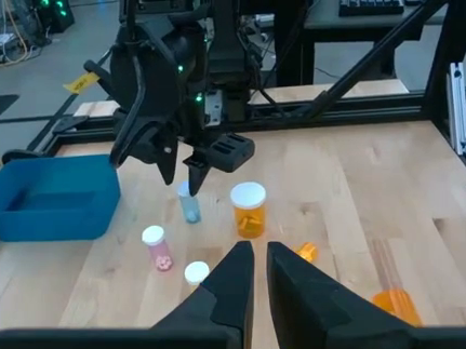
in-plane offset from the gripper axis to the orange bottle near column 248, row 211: right by 1.3 centimetres and down by 11.1 centimetres
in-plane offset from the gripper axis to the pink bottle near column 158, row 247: left by 9.5 centimetres and down by 14.4 centimetres
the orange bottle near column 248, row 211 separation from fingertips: 33.0 centimetres
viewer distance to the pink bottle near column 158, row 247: 41.9 centimetres
